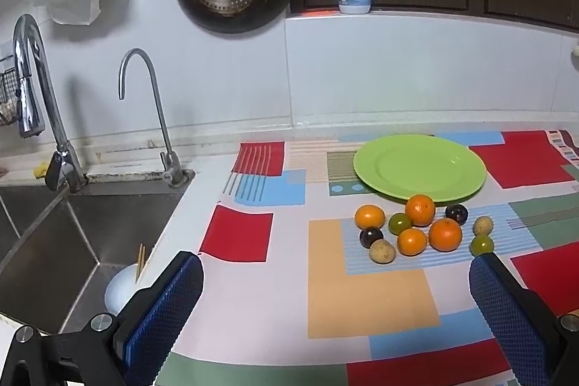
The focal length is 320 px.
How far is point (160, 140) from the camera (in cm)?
60.2
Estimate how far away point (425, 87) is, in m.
0.60
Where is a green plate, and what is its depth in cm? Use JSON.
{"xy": [402, 167], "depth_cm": 53.6}
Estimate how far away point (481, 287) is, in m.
0.10
